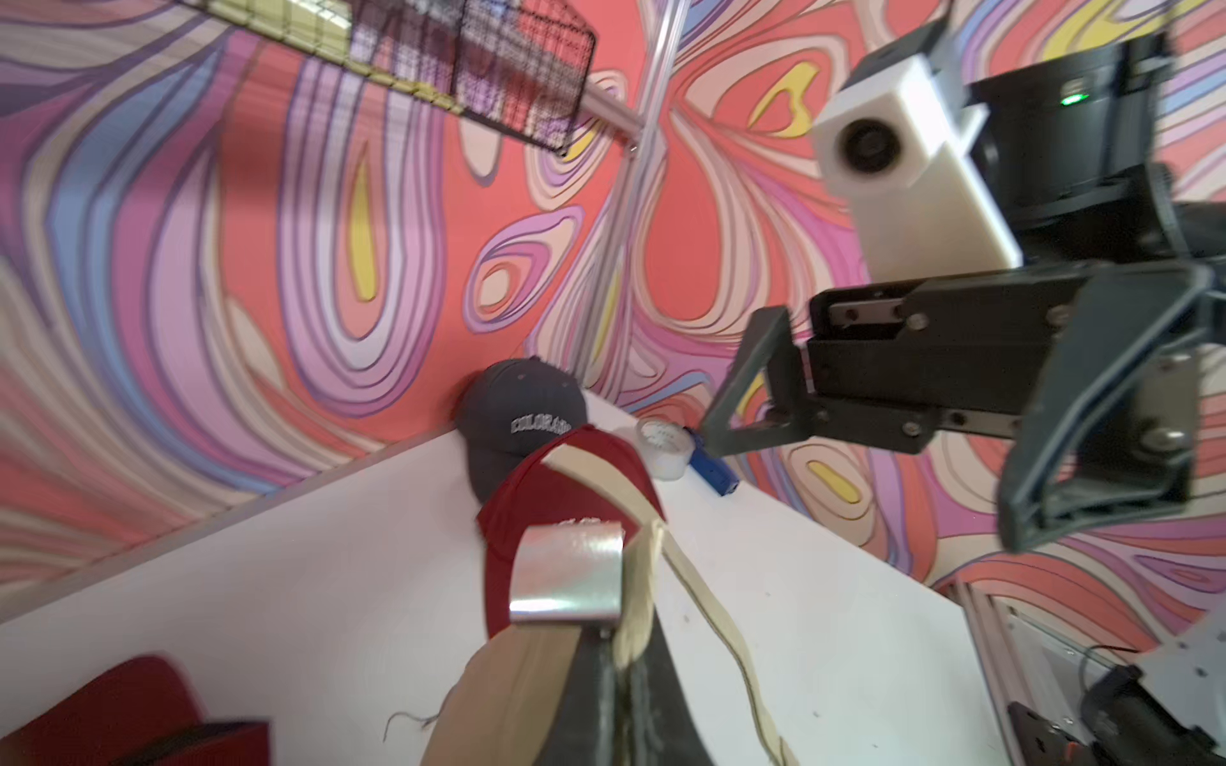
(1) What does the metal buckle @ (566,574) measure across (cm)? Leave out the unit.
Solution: 2.1
